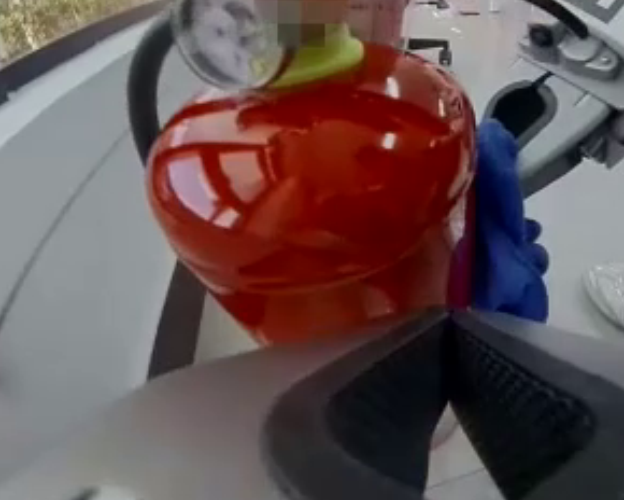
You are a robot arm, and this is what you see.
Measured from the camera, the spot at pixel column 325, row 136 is 86 mm away.
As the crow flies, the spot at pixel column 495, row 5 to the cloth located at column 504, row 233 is 2345 mm.
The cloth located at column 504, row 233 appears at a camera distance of 149 mm.
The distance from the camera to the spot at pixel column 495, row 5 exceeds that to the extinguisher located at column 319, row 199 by 1414 mm.
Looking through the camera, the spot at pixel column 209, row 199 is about 97 mm away.
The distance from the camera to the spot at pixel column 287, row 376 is 74 mm.
